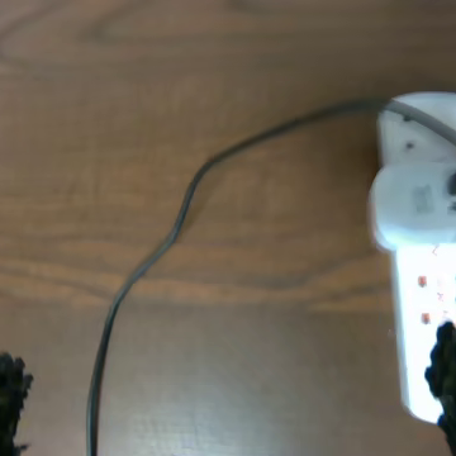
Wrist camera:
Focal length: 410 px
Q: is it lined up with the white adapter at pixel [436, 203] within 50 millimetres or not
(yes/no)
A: No.
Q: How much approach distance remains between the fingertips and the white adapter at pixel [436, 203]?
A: 141 millimetres.
